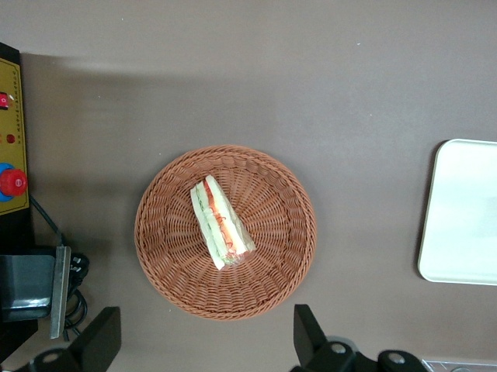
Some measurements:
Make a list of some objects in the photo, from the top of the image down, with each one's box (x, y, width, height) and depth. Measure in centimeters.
1. yellow black control box: [0, 58, 29, 157]; 47.4 cm
2. white rectangular tray: [419, 140, 78, 145]; 56.1 cm
3. round wicker basket: [134, 146, 182, 174]; 52.5 cm
4. wrapped sandwich: [190, 175, 65, 95]; 42.3 cm

